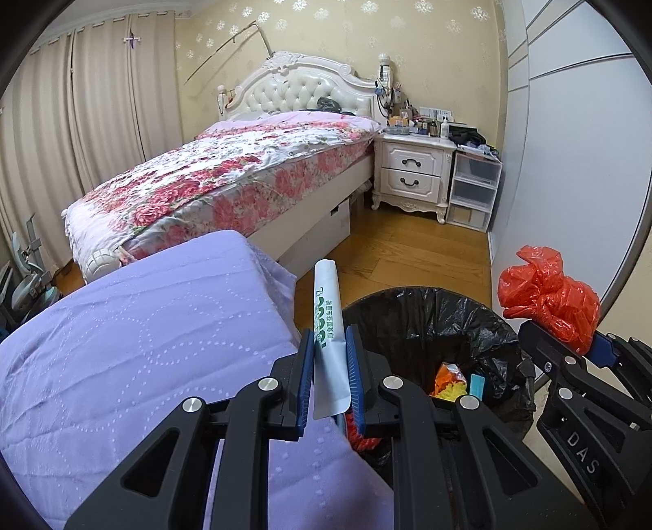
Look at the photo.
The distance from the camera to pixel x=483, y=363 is 26.8 centimeters.
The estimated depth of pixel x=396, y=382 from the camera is 7.6 centimeters.
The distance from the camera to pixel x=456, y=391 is 26.0 centimeters.
